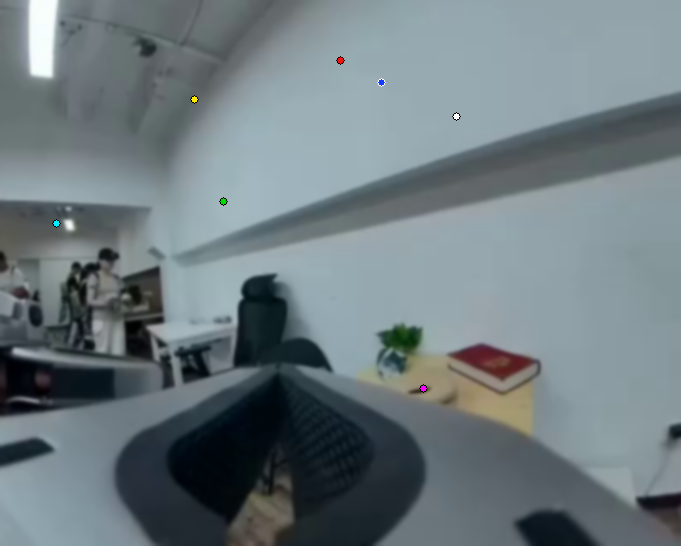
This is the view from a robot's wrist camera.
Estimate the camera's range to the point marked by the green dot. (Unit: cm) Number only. 179.1
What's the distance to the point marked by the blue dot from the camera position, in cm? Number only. 96.6
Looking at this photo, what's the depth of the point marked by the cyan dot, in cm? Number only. 331.7
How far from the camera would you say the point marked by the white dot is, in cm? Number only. 82.6
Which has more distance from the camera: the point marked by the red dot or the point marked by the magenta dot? point marked by the red dot
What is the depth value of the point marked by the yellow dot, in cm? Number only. 212.3
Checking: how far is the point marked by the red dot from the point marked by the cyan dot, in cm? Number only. 639.9
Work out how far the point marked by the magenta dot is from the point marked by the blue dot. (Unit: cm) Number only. 117.3
